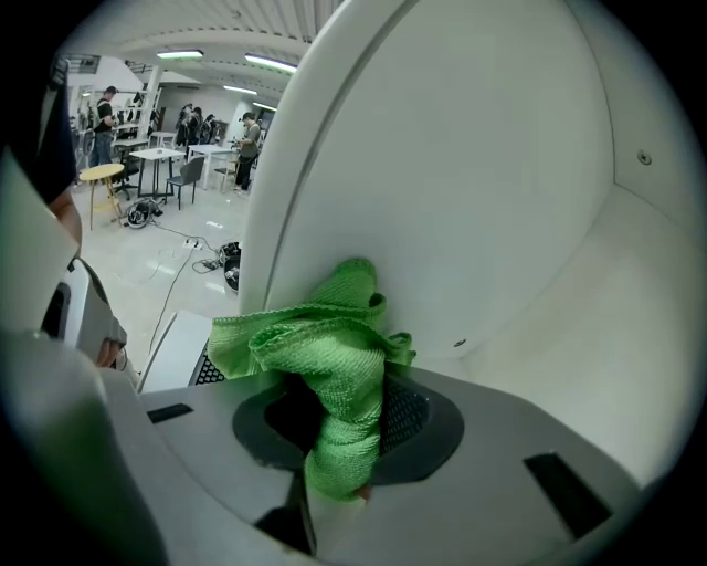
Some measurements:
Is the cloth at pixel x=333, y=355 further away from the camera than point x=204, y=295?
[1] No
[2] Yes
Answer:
1
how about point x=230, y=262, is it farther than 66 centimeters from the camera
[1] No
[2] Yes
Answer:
2
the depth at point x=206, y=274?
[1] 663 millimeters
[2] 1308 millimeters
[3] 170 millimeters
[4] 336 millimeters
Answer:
2
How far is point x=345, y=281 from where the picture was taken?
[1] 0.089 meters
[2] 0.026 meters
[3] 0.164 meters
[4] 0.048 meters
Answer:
1
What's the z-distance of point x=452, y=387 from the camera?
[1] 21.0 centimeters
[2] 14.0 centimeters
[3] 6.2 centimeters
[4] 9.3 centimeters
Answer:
3
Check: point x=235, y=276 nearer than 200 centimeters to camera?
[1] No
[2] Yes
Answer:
2
